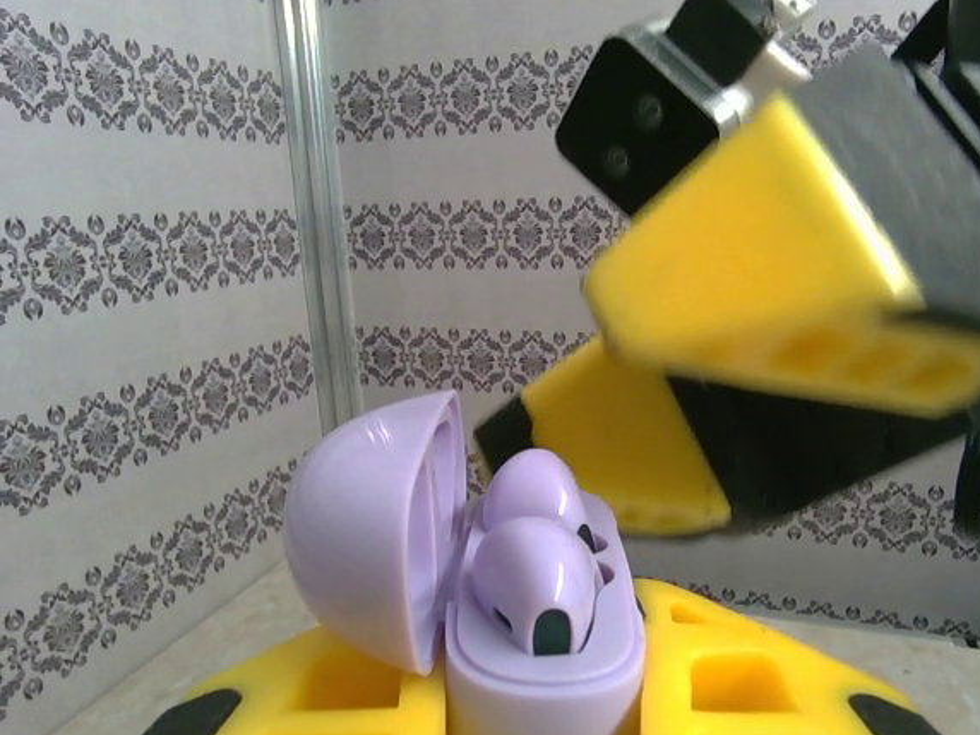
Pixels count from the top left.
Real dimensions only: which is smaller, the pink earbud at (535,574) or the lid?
the pink earbud
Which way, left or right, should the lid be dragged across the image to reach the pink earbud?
right
